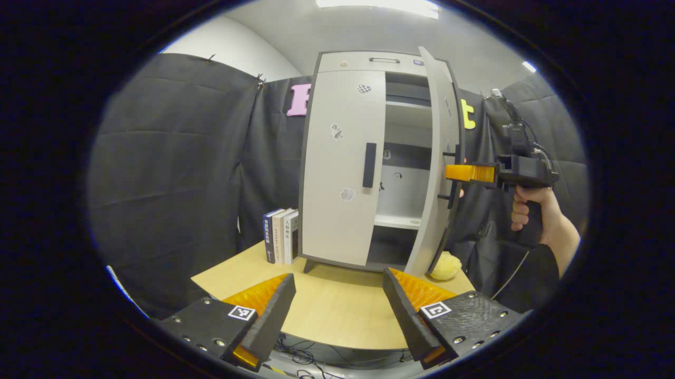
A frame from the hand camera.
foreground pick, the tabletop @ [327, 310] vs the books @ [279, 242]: The tabletop.
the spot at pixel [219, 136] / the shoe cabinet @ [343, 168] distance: 0.892 meters.
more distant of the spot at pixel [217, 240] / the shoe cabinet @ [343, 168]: The spot at pixel [217, 240].
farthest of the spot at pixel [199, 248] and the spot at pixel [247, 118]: The spot at pixel [247, 118].
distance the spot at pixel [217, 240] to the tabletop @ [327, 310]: 0.902 meters.
